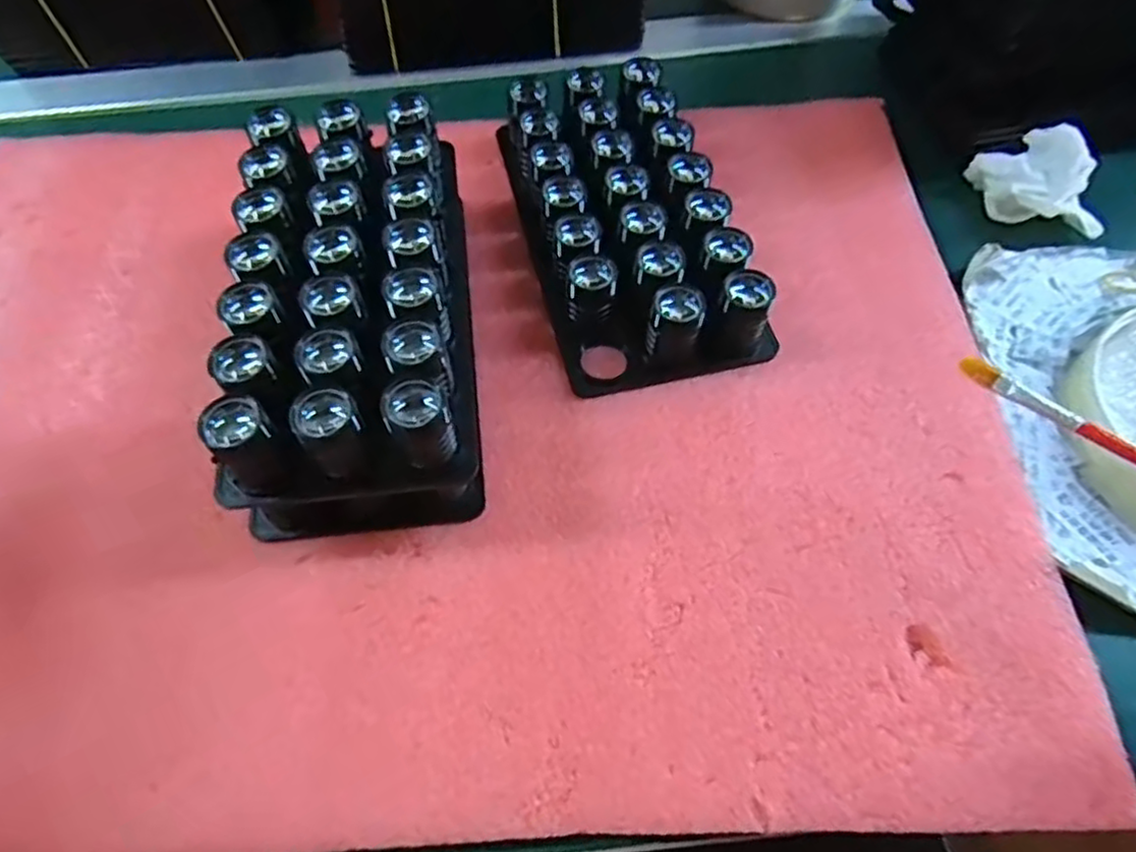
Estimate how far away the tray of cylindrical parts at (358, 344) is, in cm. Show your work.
Opposite edges: (321, 107), (355, 533)
Real span ~ 18.8 cm
Span in pixels = sqrt((355 - 321)**2 + (533 - 107)**2) = 427 px
Focal length ~ 690 px
Distance = focal length * real span / span in pixels = 690 * 18.8 / 427 = 30.4 cm
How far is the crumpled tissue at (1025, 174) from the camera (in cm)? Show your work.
Opposite edges: (963, 173), (1093, 173)
Real span ~ 6.7 cm
Span in pixels = 1093 - 963 = 130 px
Distance = focal length * real span / span in pixels = 690 * 6.7 / 130 = 35.6 cm
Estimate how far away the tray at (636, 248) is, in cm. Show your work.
Opposite edges: (587, 67), (681, 380)
Real span ~ 16.5 cm
Span in pixels = sqrt((681 - 587)**2 + (380 - 67)**2) = 327 px
Distance = focal length * real span / span in pixels = 690 * 16.5 / 327 = 34.8 cm
